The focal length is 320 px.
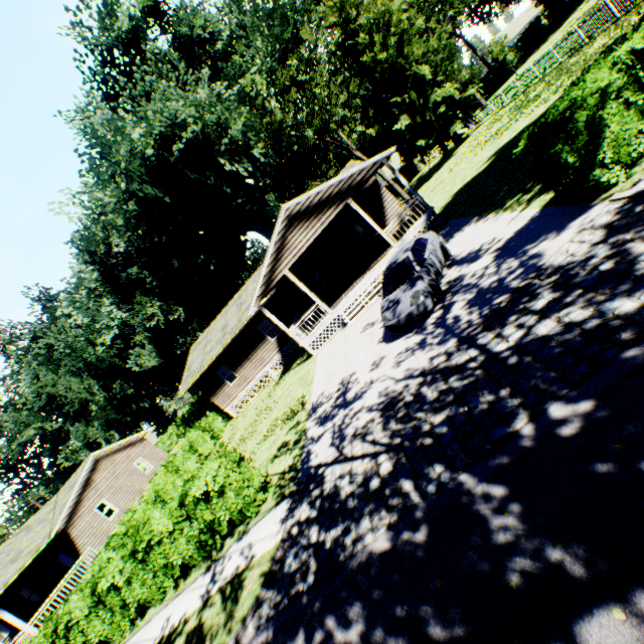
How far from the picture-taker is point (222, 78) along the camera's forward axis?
35.6 metres

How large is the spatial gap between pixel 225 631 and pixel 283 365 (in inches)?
755

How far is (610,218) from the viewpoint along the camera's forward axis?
6340 mm

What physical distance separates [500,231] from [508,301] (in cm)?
422

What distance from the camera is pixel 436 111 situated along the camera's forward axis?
109 feet

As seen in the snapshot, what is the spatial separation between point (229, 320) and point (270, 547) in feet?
64.3

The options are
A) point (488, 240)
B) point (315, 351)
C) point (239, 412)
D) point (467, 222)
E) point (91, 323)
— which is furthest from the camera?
point (91, 323)

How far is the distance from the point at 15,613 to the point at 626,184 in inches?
1710

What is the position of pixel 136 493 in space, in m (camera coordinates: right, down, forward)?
(-15.95, 14.74, 27.67)

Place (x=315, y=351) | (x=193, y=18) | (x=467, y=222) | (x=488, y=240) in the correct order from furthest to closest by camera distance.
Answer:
(x=193, y=18)
(x=315, y=351)
(x=467, y=222)
(x=488, y=240)

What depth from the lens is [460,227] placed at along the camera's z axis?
14.0 meters

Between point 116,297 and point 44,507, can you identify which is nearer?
point 44,507

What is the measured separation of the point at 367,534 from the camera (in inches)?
215

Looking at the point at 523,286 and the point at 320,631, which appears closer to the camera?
the point at 320,631

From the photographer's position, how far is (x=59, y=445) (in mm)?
73062

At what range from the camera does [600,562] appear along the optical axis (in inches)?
116

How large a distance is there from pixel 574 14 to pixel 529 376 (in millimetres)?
59961

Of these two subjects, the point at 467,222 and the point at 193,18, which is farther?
the point at 193,18

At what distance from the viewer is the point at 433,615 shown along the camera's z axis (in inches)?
148

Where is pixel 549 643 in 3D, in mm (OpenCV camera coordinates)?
(2016, 2843, 2848)

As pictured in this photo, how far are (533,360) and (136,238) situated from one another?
117 ft

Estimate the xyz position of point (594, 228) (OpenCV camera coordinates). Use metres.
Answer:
(5.51, -1.89, 6.52)

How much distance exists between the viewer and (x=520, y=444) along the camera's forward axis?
441cm
